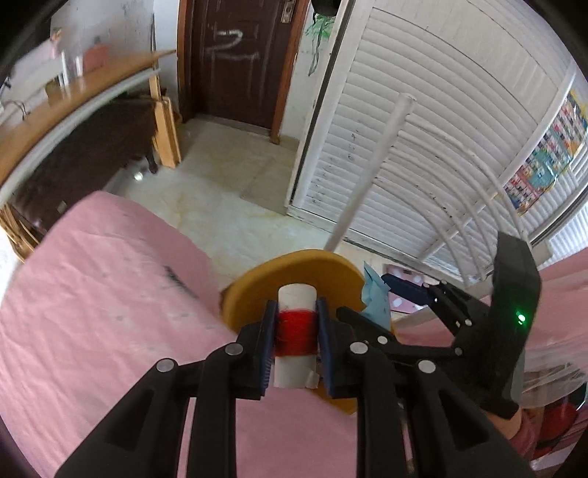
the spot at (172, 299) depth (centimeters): 14
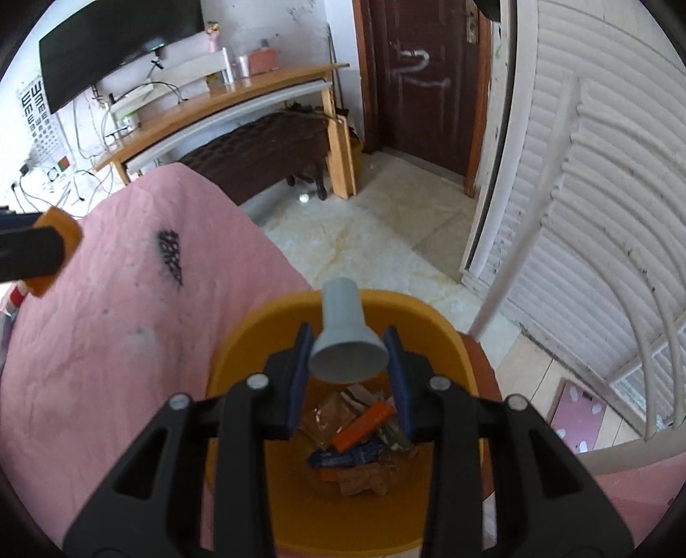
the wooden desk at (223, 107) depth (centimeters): 79
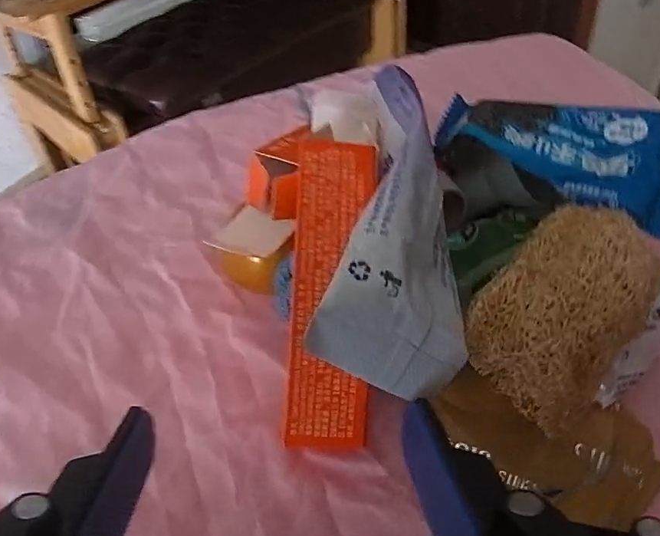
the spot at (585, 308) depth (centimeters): 11
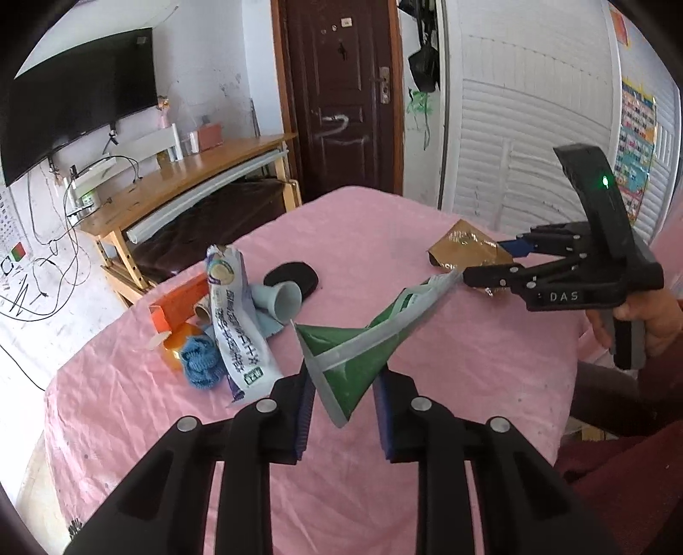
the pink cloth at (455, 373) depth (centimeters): 16
